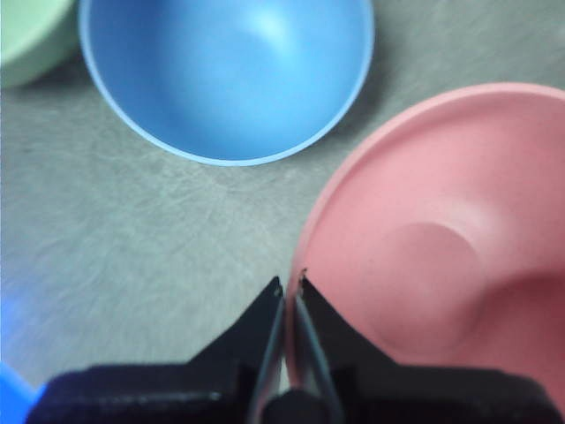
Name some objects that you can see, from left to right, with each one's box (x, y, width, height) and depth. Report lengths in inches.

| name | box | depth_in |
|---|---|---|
| green bowl | [0, 0, 78, 87] | 7.7 |
| bright blue object | [79, 0, 295, 165] | 10.7 |

